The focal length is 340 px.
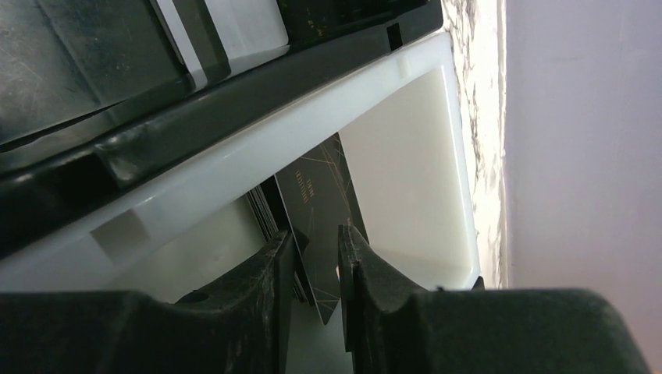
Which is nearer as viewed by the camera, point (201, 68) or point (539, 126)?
point (201, 68)

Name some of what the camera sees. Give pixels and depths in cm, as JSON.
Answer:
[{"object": "dark credit card", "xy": [320, 191], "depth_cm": 16.0}]

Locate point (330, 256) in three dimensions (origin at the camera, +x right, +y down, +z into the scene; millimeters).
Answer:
(-2, 34, 172)

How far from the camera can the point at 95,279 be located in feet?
0.167

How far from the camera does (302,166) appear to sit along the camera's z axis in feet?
0.490

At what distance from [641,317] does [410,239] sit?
1.422 feet

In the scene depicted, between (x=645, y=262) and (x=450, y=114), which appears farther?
(x=645, y=262)

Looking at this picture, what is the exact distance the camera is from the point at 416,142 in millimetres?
142

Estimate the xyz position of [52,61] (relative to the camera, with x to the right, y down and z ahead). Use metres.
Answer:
(-0.085, -0.039, 0.101)

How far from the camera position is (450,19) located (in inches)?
11.34

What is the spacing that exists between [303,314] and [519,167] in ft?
1.291

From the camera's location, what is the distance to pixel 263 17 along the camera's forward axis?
0.145 meters

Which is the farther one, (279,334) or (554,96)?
(554,96)

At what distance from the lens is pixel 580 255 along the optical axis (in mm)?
434

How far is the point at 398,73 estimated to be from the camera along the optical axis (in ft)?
0.338

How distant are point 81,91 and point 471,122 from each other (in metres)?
0.325

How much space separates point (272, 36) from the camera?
0.148 meters

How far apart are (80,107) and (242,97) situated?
74 millimetres
